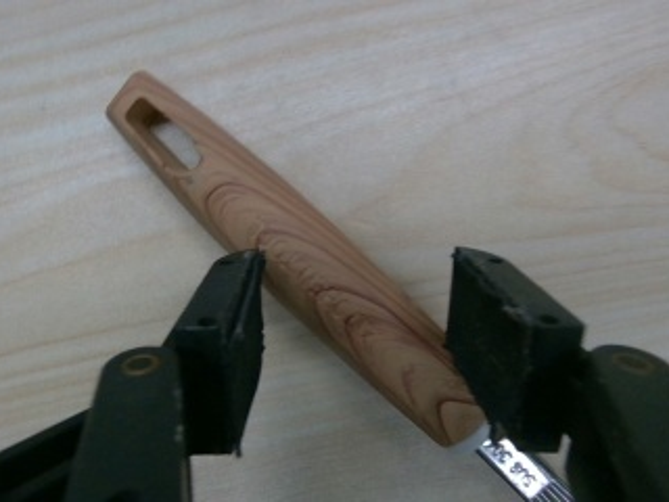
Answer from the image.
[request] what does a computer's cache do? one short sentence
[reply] It keeps frequently used data close at hand so it can be accessed faster.
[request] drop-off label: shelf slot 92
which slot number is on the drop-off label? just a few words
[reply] Slot 92
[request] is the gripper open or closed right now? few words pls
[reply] It's open
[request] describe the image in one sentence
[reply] A black two-fingered gripper is positioned over a utensil or tool with a brown wood-grain handle, lying on a pale wood-grain surface.
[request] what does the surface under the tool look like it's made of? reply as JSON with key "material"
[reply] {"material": "light wood or wood-look laminate"}
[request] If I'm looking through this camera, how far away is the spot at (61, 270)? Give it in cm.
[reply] 12.2 centimeters.
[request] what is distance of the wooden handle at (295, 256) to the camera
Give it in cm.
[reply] 10.3 centimeters.
